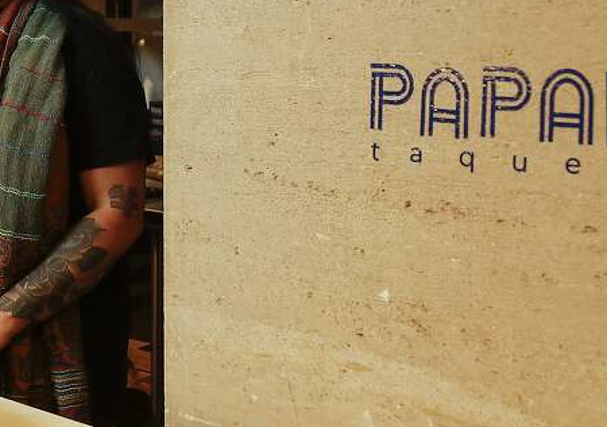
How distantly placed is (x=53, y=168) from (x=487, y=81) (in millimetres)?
1146

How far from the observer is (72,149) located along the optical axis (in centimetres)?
203

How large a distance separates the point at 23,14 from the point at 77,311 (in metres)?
0.59

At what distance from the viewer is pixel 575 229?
99 centimetres

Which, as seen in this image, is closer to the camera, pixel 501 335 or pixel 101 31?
pixel 501 335

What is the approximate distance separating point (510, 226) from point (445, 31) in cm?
19

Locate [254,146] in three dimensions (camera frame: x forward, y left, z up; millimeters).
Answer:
(1165, 53, 72)

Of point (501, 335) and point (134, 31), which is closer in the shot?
point (501, 335)

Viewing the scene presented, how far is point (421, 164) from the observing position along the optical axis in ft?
3.47

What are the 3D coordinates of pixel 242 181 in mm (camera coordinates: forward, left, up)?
(1179, 67, 35)

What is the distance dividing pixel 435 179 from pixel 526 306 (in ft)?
0.47

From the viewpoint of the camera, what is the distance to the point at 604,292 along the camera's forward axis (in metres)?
0.99

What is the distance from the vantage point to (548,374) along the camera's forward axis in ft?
3.37

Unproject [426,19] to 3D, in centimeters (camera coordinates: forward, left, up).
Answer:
(103, -12, 19)

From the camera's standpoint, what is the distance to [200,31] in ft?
3.87

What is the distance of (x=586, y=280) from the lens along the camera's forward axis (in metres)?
1.00

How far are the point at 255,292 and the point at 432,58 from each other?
330 millimetres

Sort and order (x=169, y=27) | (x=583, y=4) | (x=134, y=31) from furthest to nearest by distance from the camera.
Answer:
(x=134, y=31) > (x=169, y=27) > (x=583, y=4)

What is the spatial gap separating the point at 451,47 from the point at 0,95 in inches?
47.3

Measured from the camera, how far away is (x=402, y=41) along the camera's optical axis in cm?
105

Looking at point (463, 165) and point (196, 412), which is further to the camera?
point (196, 412)

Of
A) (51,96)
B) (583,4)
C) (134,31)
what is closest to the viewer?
(583,4)

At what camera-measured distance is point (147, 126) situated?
2.09 m
